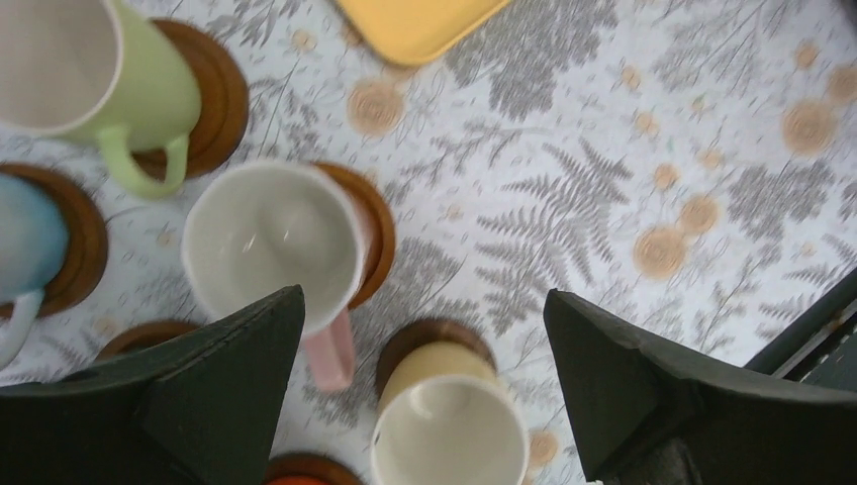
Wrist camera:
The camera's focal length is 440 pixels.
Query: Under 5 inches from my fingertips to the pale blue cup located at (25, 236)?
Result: no
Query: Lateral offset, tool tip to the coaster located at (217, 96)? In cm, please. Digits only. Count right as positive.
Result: -14.6
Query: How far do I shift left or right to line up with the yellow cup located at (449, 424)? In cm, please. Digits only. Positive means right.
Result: +1.6
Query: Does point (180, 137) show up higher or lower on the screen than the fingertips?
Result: higher
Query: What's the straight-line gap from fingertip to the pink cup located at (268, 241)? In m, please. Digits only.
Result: 0.112
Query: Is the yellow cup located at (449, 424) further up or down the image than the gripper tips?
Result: down
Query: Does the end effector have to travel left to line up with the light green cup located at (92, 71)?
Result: yes
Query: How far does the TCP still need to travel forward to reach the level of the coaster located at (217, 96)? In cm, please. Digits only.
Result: 19.0
